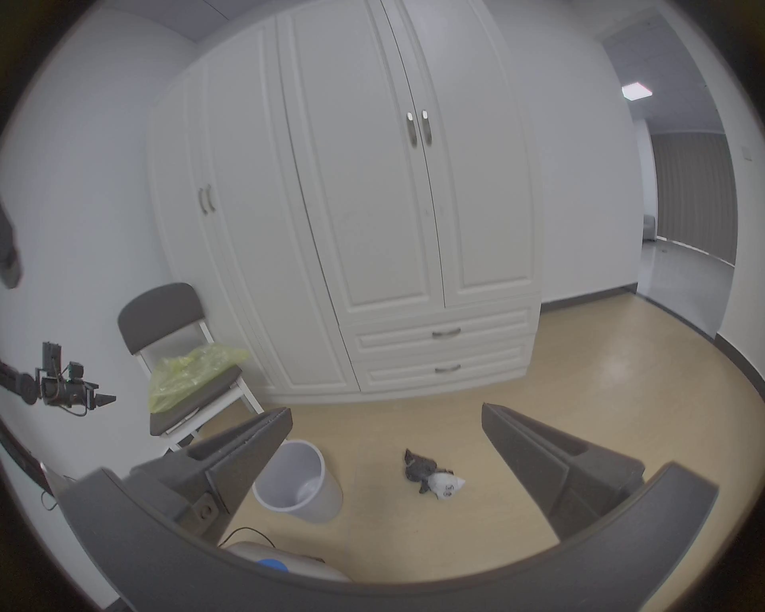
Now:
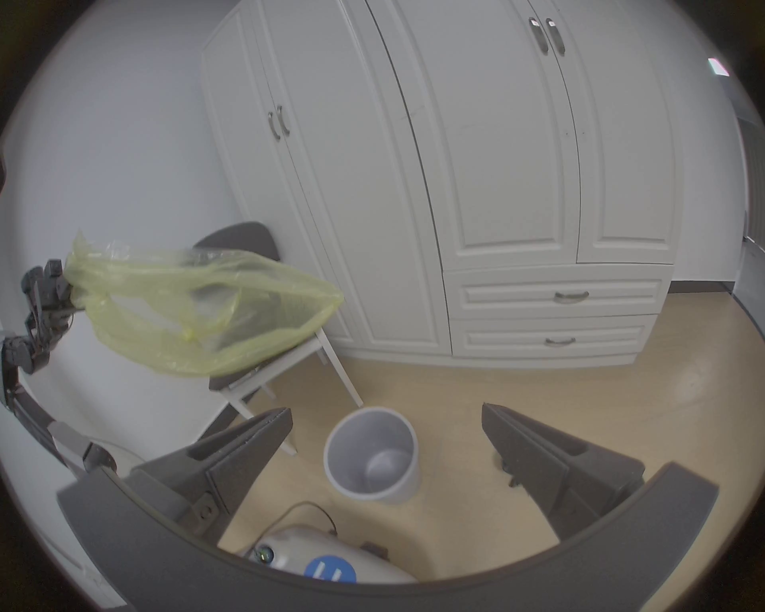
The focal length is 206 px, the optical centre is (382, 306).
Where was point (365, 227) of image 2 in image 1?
[275, 292]
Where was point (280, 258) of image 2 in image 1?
[205, 315]
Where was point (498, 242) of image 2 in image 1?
[378, 300]
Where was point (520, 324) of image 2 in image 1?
[409, 359]
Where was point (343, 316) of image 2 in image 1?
[263, 366]
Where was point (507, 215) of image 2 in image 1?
[381, 279]
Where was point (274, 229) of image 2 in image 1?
[200, 290]
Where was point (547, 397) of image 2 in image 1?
[446, 416]
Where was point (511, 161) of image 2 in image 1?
[381, 239]
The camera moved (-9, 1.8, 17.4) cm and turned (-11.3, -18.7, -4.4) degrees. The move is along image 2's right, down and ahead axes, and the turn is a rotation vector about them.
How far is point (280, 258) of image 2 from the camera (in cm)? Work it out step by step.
Match in image 1: (205, 315)
Lens distortion: too large to triangulate
Estimated depth ≈ 83.7 cm
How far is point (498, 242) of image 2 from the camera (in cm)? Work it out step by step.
Match in image 1: (378, 300)
Lens distortion: too large to triangulate
Estimated depth ≈ 50.4 cm
